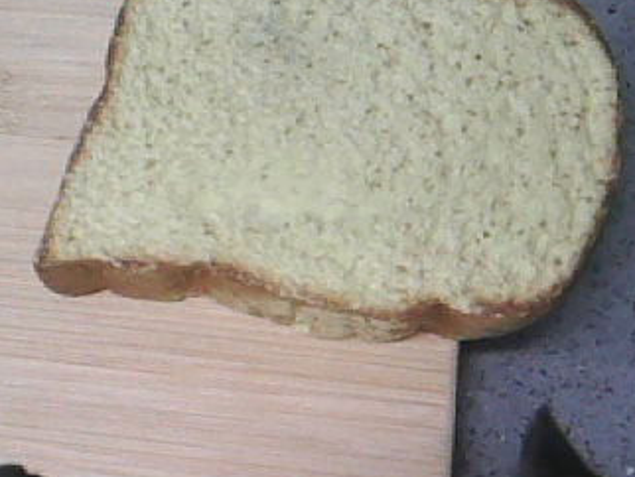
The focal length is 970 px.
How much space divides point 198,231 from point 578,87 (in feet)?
0.353

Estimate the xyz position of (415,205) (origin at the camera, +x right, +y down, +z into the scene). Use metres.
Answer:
(0.025, -0.008, 0.251)

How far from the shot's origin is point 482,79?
266 mm

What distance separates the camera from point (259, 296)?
245 mm

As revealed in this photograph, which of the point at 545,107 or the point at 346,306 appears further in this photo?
the point at 545,107

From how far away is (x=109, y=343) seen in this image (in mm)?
256

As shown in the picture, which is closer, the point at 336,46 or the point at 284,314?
the point at 284,314

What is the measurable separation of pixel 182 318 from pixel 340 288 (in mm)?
46

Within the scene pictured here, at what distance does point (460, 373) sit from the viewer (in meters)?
0.266

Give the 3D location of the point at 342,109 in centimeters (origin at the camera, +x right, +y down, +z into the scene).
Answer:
(0.7, -3.5, 26.5)

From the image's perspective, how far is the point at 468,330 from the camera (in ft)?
0.798

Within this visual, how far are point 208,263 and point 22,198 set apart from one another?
67mm

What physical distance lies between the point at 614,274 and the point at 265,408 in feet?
0.347

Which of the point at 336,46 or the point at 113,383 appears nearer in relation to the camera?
the point at 113,383

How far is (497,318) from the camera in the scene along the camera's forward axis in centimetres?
23.7

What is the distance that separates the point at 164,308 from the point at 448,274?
0.251 ft

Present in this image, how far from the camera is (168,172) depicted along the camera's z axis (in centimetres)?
25.8

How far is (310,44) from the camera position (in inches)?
10.81

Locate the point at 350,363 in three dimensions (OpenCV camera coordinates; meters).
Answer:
(0.008, 0.033, 0.252)

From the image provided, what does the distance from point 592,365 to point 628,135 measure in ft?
0.243

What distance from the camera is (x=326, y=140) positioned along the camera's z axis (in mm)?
261
